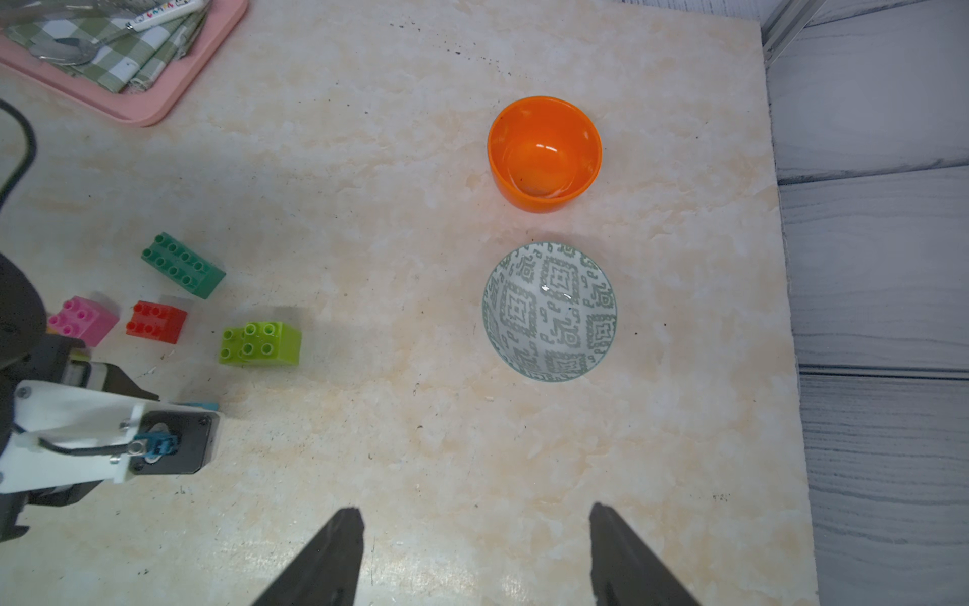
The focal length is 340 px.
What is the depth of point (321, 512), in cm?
30.2
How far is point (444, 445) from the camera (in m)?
0.323
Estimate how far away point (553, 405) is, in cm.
34.0
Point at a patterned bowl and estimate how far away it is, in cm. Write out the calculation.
Position in the image: (550, 299)
Endpoints: (500, 262), (599, 361)
Span in the image = √((599 − 500)² + (361 − 262)²) = 140 px
Actual span ≈ 12.6 cm
Depth = focal length × actual span ÷ span in the image = 340 × 12.6 ÷ 140 = 30.6 cm
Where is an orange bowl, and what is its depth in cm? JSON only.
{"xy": [543, 137], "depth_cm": 38.1}
